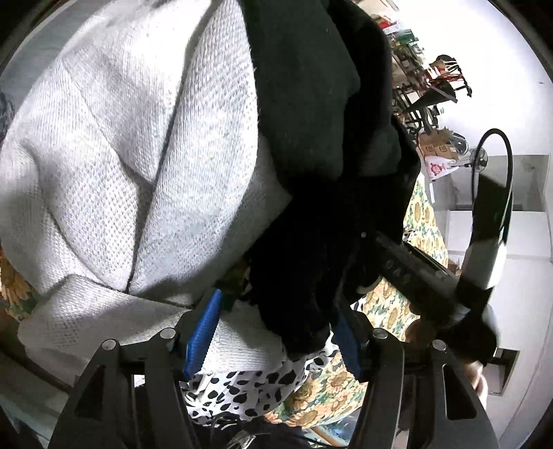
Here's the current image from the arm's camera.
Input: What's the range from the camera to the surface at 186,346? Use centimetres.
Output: 6.8 centimetres
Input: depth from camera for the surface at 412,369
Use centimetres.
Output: 5.7 centimetres
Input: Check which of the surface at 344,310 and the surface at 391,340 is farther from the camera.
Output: the surface at 344,310
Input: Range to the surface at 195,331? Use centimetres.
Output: 7.6 centimetres
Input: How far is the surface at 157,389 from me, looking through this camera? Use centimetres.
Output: 4.5 centimetres
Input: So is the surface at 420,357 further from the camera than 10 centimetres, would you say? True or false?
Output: false
